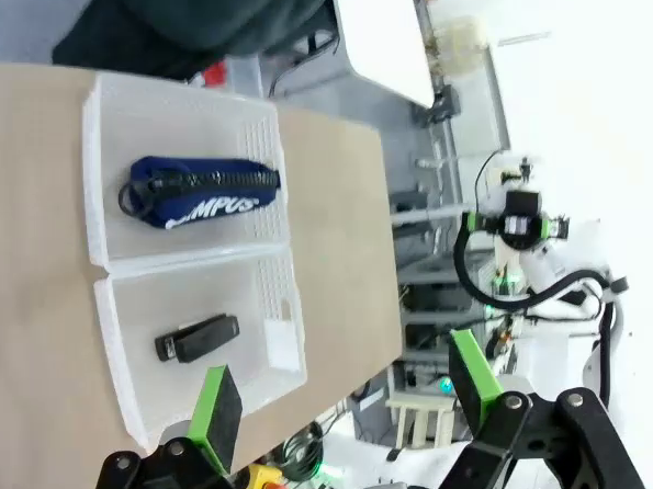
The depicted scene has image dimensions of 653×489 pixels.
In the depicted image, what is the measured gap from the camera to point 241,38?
21.53 inches

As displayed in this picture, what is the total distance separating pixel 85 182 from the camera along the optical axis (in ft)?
1.318

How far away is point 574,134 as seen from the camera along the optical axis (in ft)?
9.196

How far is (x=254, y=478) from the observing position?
0.680m

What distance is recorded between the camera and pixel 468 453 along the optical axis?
0.079 m

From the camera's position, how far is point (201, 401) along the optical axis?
0.121 meters

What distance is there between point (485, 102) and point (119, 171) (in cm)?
356.4

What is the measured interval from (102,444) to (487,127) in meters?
3.678

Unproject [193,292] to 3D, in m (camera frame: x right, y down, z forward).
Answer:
(-0.183, 0.066, 0.525)

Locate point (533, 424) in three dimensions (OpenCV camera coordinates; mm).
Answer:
(56, 49, 90)

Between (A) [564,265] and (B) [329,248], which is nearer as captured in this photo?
(A) [564,265]

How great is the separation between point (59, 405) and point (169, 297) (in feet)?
0.666

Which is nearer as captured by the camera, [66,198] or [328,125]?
[66,198]

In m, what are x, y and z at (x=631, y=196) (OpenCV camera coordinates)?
(2.492, -0.392, 2.561)

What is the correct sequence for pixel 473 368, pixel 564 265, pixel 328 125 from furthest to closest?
pixel 328 125, pixel 564 265, pixel 473 368

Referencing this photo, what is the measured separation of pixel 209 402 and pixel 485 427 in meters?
0.085

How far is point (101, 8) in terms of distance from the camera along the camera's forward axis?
494 mm

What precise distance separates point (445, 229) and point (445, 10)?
7.150ft

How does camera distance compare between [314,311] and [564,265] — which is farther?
[314,311]

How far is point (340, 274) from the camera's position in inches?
32.06

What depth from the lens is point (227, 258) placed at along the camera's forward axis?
1.599 feet

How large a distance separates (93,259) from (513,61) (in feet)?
11.995

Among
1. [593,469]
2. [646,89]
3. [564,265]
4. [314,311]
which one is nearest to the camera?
[593,469]
